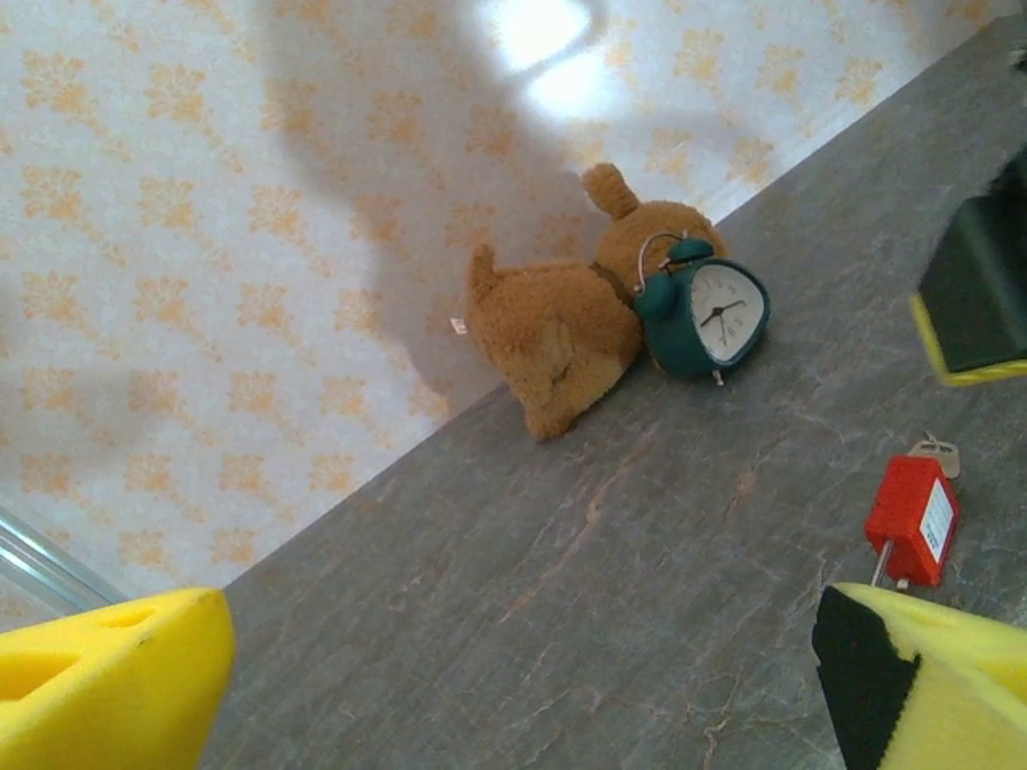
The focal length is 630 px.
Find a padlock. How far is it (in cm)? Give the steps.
Pixel: (912, 517)
Opposite edges: (894, 579), (932, 456)
Apparent size = √((932 - 894)² + (579 - 456)²) = 129 px
Physical size ≈ 6.0 cm
Distance = focal length · physical size / apparent size = 630 · 6.0 / 129 = 29.3 cm
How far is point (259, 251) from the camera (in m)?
0.610
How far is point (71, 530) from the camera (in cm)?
67.1
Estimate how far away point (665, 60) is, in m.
0.623
